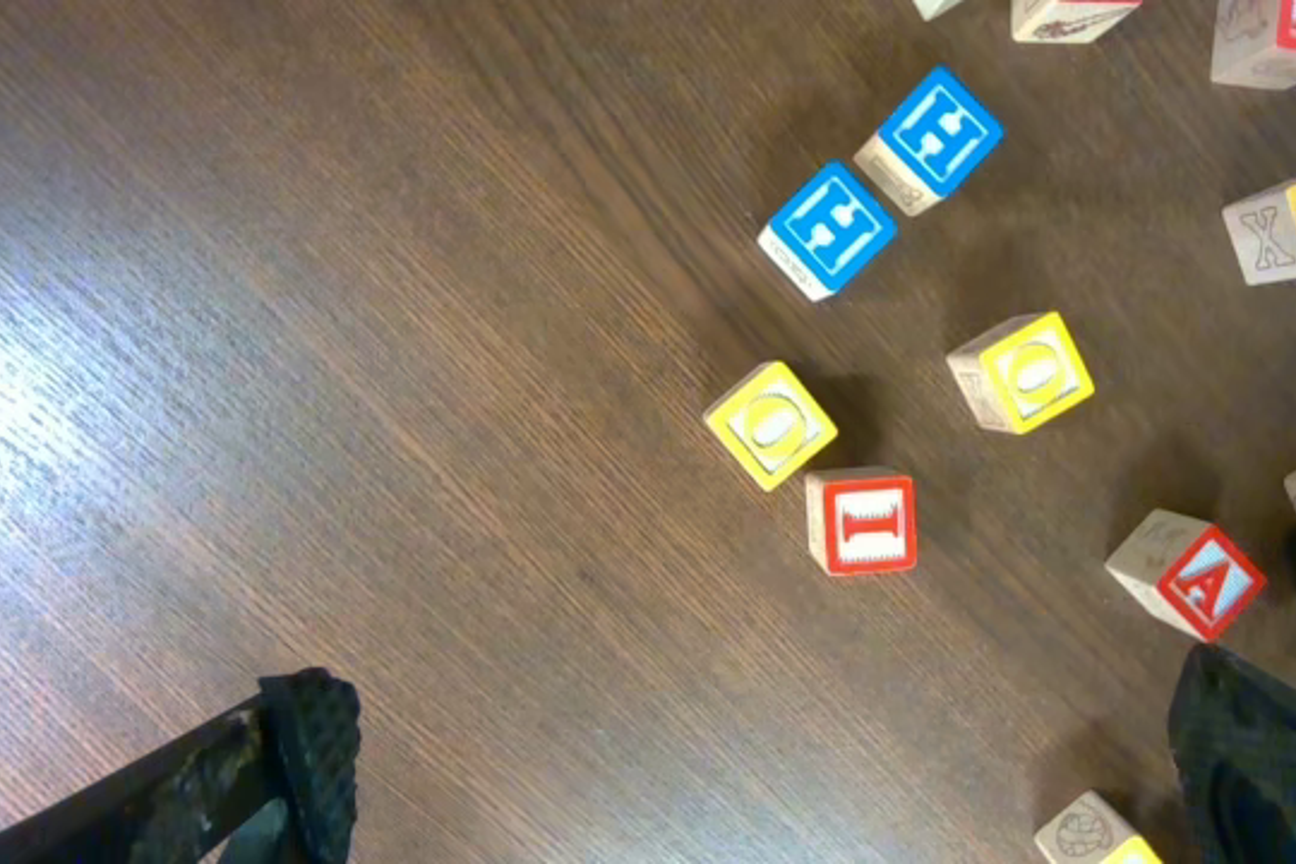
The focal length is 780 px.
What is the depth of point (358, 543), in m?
0.27
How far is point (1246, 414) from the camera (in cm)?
29.1
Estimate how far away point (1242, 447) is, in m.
0.29
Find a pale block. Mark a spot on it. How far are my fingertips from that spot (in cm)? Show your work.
Where the fingertips would meet: at (732, 710), depth ≈ 9.5 cm
Pale block: at (860, 500), depth ≈ 24.9 cm
Forward = object depth - fingertip depth = 24.9 - 9.5 = 15.4 cm
Right of the fingertips ≈ 3.9 cm
Down from the fingertips ≈ -1.3 cm
Total distance = sqrt(forward^2 + right^2 + down^2) = sqrt(15.4^2 + 3.9^2 + (-1.3)^2) = 15.9 cm
